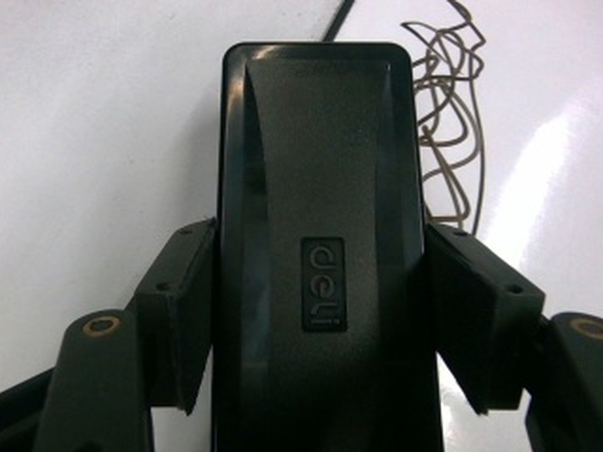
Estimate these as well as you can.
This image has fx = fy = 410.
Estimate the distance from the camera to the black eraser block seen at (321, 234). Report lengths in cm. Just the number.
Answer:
8.2
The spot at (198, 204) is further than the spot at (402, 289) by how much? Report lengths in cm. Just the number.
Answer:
4.8
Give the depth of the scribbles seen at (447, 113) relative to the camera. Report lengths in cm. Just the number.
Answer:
13.5
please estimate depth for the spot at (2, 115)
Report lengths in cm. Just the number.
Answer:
13.2
